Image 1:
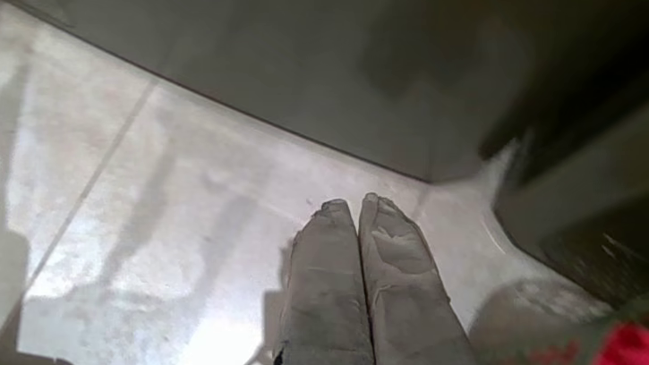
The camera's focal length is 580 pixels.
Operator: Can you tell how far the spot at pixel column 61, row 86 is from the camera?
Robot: The spot at pixel column 61, row 86 sits 66.7 cm from the camera.
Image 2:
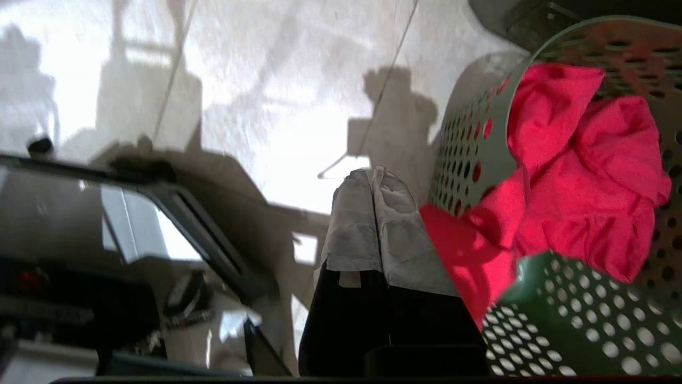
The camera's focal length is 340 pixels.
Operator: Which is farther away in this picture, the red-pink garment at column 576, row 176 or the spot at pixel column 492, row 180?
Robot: Of the pair the red-pink garment at column 576, row 176 and the spot at pixel column 492, row 180, the one farther out is the red-pink garment at column 576, row 176.
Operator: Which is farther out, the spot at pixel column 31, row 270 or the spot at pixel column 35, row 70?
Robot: Between the spot at pixel column 31, row 270 and the spot at pixel column 35, row 70, the greater distance from the camera belongs to the spot at pixel column 35, row 70.
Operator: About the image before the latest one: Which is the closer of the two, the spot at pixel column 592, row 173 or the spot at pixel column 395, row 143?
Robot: Looking at the spot at pixel column 592, row 173 and the spot at pixel column 395, row 143, the camera sits closer to the spot at pixel column 592, row 173.
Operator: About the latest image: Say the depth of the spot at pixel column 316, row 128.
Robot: The distance between the camera and the spot at pixel column 316, row 128 comes out to 58.4 cm.
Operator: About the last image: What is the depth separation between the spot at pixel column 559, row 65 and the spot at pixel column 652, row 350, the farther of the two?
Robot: Along the optical axis, the spot at pixel column 652, row 350 is offset behind the spot at pixel column 559, row 65 by 4.9 cm.
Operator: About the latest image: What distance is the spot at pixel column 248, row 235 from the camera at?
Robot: The estimated depth of the spot at pixel column 248, row 235 from the camera is 61.4 cm.
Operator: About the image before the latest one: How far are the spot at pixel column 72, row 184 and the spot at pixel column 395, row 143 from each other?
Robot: The real-world distance between the spot at pixel column 72, row 184 and the spot at pixel column 395, row 143 is approximately 35.5 cm.
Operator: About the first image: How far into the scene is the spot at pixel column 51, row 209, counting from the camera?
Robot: The spot at pixel column 51, row 209 has a depth from the camera of 62.4 cm.
